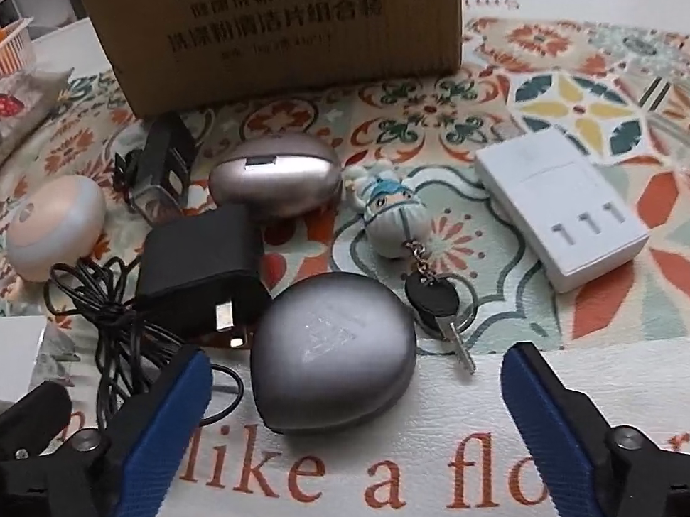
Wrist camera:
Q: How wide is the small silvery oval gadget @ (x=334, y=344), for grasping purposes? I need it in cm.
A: Around 5.2cm
